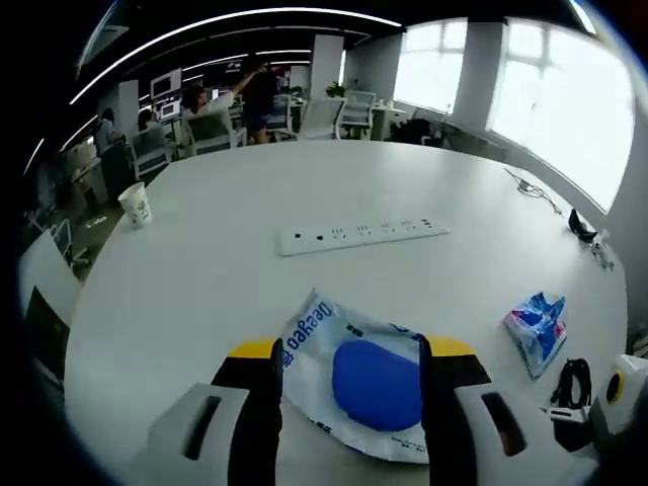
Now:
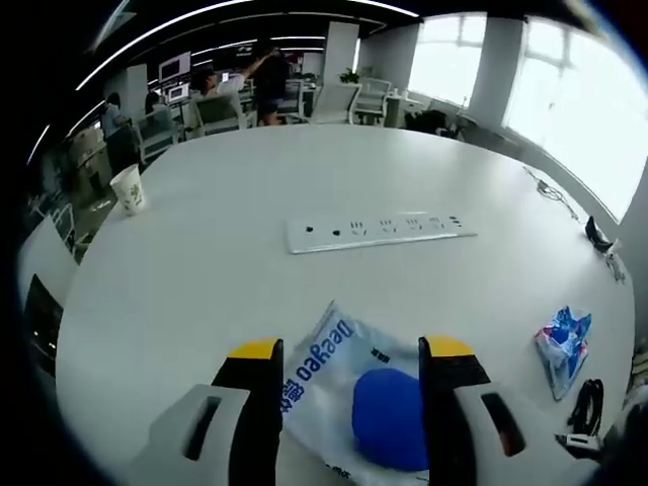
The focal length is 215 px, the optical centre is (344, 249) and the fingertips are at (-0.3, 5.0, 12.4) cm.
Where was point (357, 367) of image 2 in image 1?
[336, 340]
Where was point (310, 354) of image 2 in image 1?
[297, 328]
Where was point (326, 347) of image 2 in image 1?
[310, 322]
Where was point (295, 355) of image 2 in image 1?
[285, 329]
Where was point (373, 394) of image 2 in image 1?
[349, 361]
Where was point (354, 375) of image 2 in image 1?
[334, 346]
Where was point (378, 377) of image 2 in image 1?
[354, 348]
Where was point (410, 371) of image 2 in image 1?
[382, 343]
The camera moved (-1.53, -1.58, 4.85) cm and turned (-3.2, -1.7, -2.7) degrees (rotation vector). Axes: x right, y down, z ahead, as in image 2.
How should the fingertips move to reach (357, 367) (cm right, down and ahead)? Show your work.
Match in image 1: (336, 340)
Lens distortion: too large to triangulate
Estimated depth ≈ 14.6 cm
Right of the camera ≈ 1.0 cm
Down from the camera ≈ 9.0 cm
Offset = (right, down, depth) − fingertips = (1.0, 9.0, 14.6) − (-0.3, 5.0, 12.4) = (1.3, 4.0, 2.2) cm
Between the fingers? no
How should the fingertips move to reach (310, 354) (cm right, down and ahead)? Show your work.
Match in image 1: (297, 328)
Lens distortion: too large to triangulate
Estimated depth ≈ 13.9 cm
Right of the camera ≈ -2.4 cm
Down from the camera ≈ 7.6 cm
Offset = (right, down, depth) − fingertips = (-2.4, 7.6, 13.9) − (-0.3, 5.0, 12.4) = (-2.1, 2.6, 1.5) cm
Between the fingers? no
